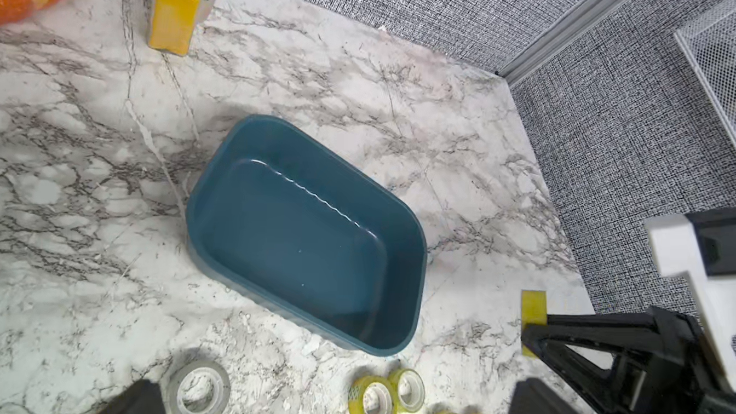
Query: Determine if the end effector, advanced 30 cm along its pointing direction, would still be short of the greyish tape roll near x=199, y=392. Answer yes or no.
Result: No.
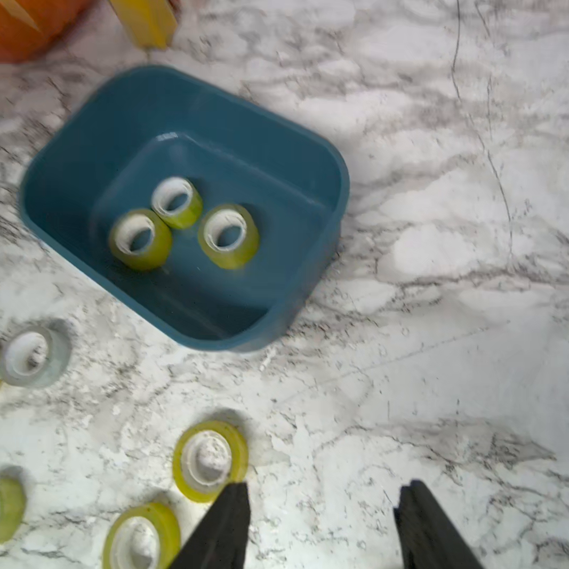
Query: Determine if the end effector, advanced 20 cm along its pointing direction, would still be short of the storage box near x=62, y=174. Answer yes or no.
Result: Yes.
